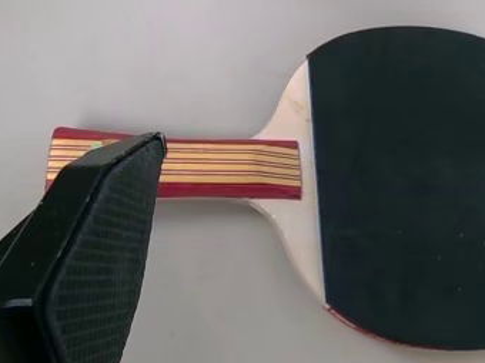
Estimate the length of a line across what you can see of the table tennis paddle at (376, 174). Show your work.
Physical size: about 14.2 cm
Edge pixels: (363, 330), (389, 27)
Apparent size = sqrt((389 - 363)^2 + (330 - 27)^2) = 304 px
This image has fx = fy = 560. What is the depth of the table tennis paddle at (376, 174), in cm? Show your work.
Distance = focal length * physical size / apparent size = 560 * 14.2 / 304 = 26.2 cm
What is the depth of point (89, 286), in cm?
7.0
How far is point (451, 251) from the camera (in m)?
0.24
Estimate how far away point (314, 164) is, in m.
0.24
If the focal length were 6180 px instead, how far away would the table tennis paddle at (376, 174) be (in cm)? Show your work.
Distance = focal length * physical size / apparent size = 6180 * 14.2 / 304 = 288.7 cm
